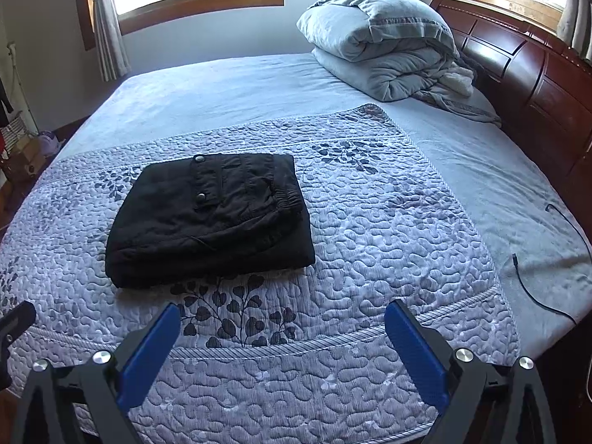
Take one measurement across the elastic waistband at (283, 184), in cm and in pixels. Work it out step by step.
Real size ≈ 4.2 cm
Edges: (271, 188), (297, 181)
Size in pixels = √((297 - 271)² + (188 - 181)²) = 27 px
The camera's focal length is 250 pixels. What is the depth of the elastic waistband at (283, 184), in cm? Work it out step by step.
Distance from the camera = focal length · real size / size in pixels = 250 · 4.2 / 27 = 38.9 cm
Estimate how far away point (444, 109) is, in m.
0.796
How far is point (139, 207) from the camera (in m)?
0.378
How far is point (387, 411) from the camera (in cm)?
23.8
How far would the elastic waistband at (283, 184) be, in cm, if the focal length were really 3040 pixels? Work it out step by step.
Distance from the camera = focal length · real size / size in pixels = 3040 · 4.2 / 27 = 472.9 cm
